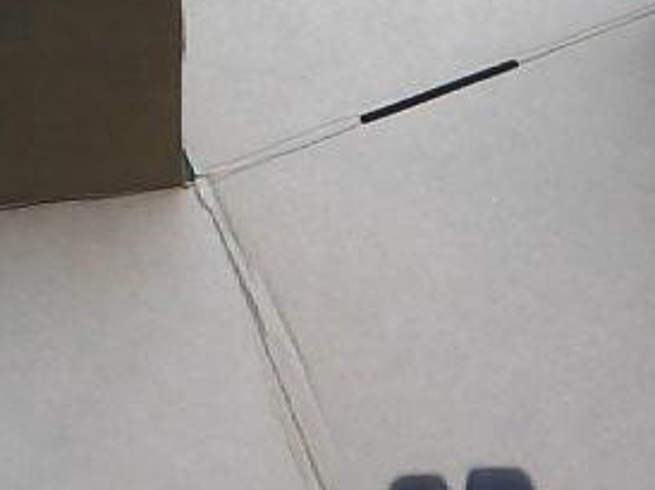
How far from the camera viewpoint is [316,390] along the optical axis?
1.168 feet

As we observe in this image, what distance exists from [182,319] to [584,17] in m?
0.193

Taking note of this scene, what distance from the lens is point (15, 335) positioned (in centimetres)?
38.2

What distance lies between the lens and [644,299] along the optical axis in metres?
0.357

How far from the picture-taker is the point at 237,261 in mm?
392

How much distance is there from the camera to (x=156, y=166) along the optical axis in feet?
1.342

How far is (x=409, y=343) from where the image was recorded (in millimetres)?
361

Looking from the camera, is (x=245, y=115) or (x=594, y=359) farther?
(x=245, y=115)

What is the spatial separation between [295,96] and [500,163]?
8.6cm

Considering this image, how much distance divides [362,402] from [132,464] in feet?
0.221

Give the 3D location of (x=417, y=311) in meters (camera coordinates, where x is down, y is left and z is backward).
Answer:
(0.021, -0.028, -0.369)

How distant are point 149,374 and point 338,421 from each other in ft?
0.202

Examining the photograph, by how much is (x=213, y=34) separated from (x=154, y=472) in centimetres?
19.8

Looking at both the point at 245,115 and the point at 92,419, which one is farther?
the point at 245,115

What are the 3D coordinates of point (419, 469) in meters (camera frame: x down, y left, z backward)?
(0.064, -0.026, -0.332)

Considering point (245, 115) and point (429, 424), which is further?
point (245, 115)

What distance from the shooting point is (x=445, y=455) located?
13.13 inches

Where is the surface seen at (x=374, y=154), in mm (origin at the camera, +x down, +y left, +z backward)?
(-32, -16, -417)

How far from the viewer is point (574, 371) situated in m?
0.345

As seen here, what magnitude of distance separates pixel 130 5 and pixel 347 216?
0.097m

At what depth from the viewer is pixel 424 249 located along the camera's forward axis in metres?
0.384
